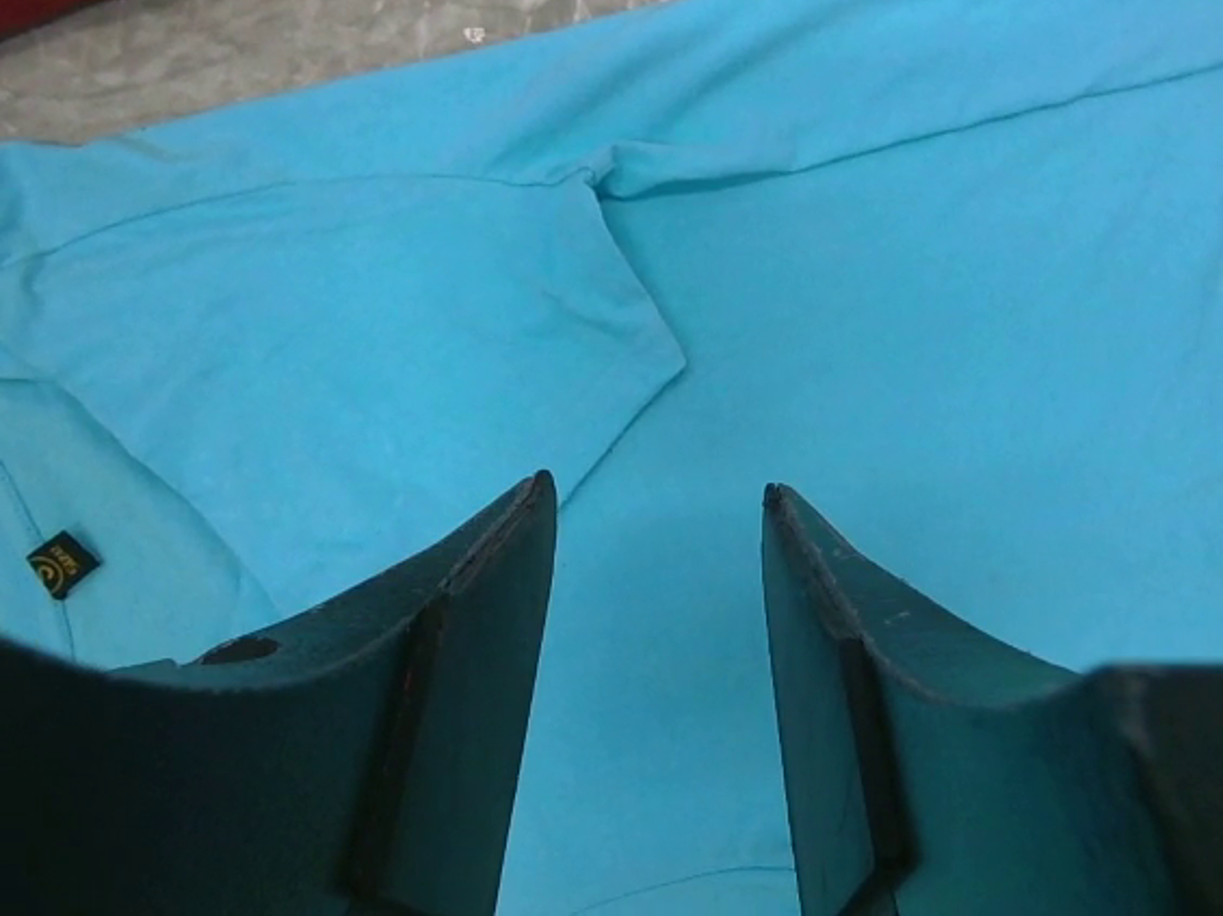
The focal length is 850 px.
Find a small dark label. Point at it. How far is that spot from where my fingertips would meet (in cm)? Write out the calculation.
Where the fingertips would meet: at (655, 502), depth ~ 14.9 cm
Small dark label: at (59, 559), depth ~ 27.2 cm
Forward = object depth - fingertip depth = 27.2 - 14.9 = 12.3 cm
Right of the fingertips ~ -19.9 cm
Down from the fingertips ~ 3.4 cm
Straight-line distance = sqrt(forward**2 + right**2 + down**2) = sqrt(12.3**2 + (-19.9)**2 + 3.4**2) = 23.6 cm
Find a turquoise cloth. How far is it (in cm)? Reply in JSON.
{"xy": [975, 228], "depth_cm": 33.7}
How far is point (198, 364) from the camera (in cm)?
28.4
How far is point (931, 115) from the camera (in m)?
0.336
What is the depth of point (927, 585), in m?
0.324
